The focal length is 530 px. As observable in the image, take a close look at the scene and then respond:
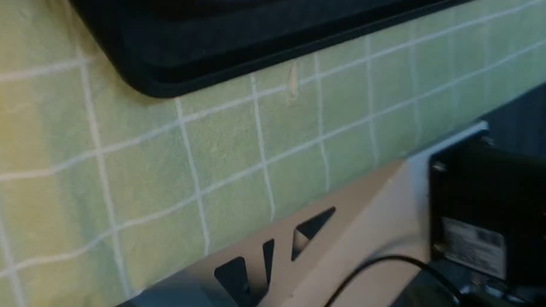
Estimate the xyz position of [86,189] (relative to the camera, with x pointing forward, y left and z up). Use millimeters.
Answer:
(236, 83, -16)

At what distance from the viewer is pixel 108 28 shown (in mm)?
219

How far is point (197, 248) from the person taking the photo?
0.28 m

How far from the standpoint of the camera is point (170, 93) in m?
0.25

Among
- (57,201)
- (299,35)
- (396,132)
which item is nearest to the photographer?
(57,201)

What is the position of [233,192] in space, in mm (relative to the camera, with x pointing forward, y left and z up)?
(290, 22, -22)

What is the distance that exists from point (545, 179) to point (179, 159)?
10.39 inches

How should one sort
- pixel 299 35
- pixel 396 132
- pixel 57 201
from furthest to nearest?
pixel 396 132
pixel 299 35
pixel 57 201

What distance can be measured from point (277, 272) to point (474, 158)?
0.581 ft

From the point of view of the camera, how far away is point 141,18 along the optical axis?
0.764 ft

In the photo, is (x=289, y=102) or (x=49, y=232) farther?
(x=289, y=102)

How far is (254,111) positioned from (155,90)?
0.07m

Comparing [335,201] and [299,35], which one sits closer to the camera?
[299,35]

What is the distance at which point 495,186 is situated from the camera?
40.2cm

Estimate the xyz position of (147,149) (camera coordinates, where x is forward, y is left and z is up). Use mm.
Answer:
(252, 59, 2)

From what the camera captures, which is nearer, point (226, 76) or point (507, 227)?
point (226, 76)

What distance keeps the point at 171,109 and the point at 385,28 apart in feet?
0.52

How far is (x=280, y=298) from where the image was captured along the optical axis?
388 millimetres

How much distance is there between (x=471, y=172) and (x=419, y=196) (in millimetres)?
46

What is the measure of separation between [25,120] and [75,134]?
21mm

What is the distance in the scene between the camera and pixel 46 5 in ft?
0.69

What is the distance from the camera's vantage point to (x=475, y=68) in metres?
0.42

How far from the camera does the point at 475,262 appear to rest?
1.417ft
